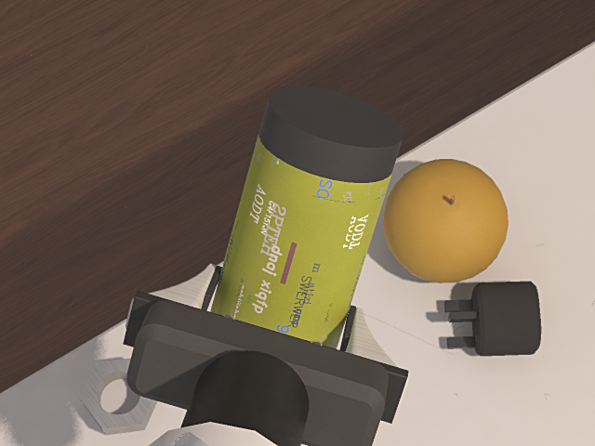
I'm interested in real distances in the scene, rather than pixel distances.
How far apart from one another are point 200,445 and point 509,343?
0.48 metres

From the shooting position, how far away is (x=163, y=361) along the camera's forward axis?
1.866 ft

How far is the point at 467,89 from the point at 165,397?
113.0 centimetres

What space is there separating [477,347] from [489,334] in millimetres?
19

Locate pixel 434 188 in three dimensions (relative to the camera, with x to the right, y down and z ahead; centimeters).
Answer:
(7.7, -1.9, 88.6)

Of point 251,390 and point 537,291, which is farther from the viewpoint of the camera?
point 537,291

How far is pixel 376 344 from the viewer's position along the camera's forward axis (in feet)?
2.02

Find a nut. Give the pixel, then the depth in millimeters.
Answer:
(94, 396), 893 millimeters

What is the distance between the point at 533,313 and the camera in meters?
0.89

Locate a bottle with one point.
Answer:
(308,213)

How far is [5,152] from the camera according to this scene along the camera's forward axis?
1636 mm

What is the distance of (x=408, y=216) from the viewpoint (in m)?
0.89

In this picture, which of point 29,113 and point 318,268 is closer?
point 318,268

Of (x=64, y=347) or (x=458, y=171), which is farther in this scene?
(x=64, y=347)

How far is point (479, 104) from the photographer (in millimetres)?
1658

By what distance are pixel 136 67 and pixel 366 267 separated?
30.76 inches

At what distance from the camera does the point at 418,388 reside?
917 mm

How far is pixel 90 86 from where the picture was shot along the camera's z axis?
5.444ft

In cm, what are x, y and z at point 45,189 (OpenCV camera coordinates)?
(-25.9, -3.5, 162.5)
